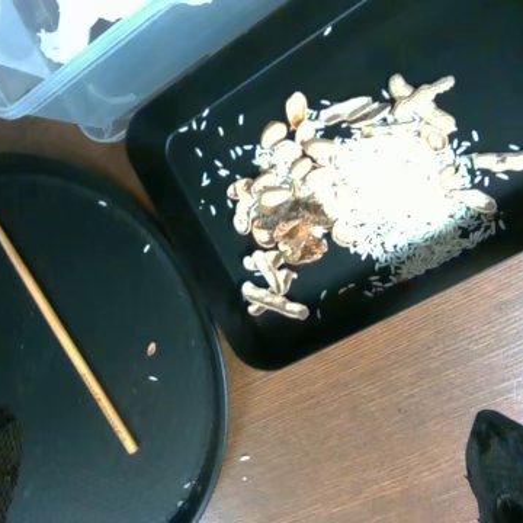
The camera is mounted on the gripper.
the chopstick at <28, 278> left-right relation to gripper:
Left
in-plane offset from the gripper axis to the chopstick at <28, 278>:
Left by 175 mm, down by 100 mm
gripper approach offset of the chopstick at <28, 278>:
268 mm
